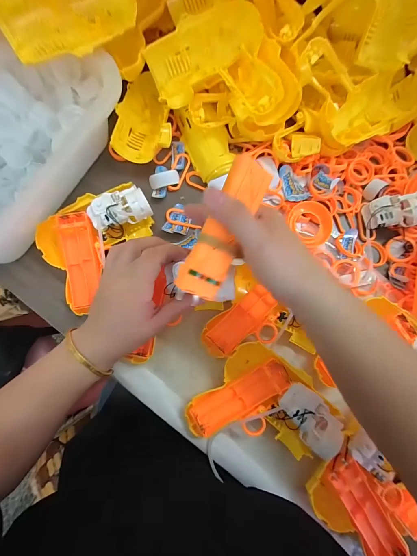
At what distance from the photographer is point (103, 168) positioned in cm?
34.8

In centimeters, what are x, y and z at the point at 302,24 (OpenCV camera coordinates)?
(10.9, -29.5, 30.0)

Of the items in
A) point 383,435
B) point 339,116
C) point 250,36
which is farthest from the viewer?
point 339,116

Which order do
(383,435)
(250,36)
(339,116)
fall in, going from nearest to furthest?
(383,435), (250,36), (339,116)

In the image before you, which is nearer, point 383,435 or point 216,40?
point 383,435

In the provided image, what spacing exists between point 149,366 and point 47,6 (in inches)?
15.36

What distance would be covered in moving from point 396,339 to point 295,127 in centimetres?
27.2

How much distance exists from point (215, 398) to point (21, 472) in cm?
19.6

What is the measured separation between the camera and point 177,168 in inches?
13.75

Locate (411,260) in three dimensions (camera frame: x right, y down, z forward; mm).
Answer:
(260, -23, 331)

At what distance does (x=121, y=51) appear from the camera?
0.313 metres

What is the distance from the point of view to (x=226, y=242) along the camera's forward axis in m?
0.192

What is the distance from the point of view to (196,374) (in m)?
0.302

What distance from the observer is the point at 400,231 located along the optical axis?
1.105 ft

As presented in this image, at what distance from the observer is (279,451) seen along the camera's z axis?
28.8 centimetres

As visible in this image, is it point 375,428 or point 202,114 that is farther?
point 202,114

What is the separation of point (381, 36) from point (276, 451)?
0.493 meters

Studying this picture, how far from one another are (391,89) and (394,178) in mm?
119

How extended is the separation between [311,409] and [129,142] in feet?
1.250

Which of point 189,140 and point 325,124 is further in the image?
point 189,140

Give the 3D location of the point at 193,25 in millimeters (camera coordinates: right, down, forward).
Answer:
(-17, -283, 289)

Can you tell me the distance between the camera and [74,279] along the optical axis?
0.299 meters

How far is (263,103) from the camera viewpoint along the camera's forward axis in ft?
0.943
